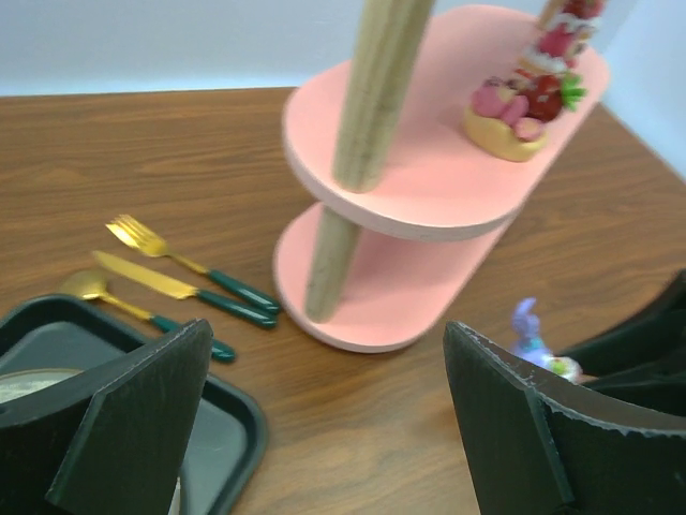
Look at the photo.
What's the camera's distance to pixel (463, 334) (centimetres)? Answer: I'd estimate 12.7 centimetres.
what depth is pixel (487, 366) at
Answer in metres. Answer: 0.105 metres from the camera.
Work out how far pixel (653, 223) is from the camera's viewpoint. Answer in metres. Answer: Pixel (653, 223) sits about 0.595 metres away.
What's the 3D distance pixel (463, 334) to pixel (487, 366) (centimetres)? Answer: Straight line: 2.2 centimetres.
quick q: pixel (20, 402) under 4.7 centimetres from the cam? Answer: no
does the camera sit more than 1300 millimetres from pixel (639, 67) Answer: no
